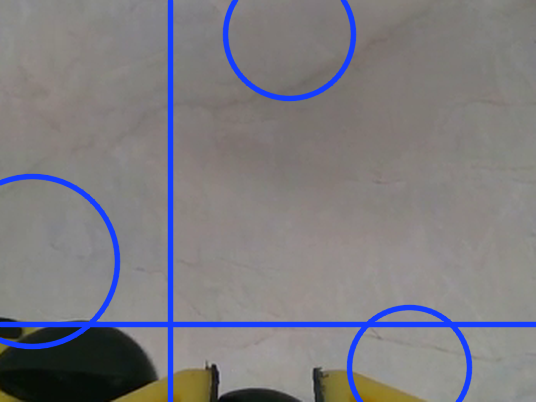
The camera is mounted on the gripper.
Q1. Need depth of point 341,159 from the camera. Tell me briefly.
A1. Estimated at 340 mm.

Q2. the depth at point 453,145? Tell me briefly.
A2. About 302 mm from the camera.

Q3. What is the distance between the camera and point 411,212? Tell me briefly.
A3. It's 312 mm away.

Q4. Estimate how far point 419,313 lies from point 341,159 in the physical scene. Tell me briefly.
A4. Approximately 93 mm.

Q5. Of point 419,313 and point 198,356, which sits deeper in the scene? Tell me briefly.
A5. The more distant is point 198,356.

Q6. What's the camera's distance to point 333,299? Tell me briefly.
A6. That's 334 mm.

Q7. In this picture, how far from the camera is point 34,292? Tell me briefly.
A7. The depth is 510 mm.

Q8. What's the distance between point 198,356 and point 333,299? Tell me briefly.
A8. It's about 107 mm.

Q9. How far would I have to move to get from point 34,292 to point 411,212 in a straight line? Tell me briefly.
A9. Somewhere around 342 mm.

